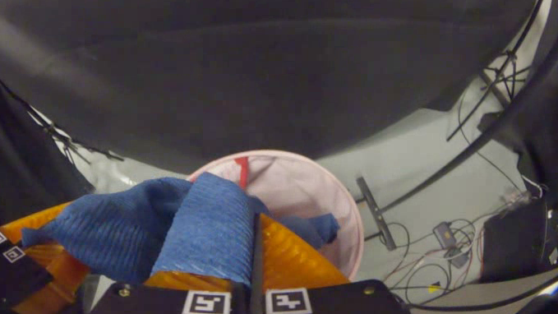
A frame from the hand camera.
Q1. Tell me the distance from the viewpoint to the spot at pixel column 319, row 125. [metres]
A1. 0.738 metres

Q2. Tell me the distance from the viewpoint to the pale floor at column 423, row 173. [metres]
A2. 0.952 metres

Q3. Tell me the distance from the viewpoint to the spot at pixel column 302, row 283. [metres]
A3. 0.094 metres

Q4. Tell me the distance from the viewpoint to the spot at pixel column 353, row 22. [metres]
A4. 0.402 metres

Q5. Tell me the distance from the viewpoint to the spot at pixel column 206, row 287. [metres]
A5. 0.087 metres

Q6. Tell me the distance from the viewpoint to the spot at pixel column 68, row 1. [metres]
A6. 0.270 metres

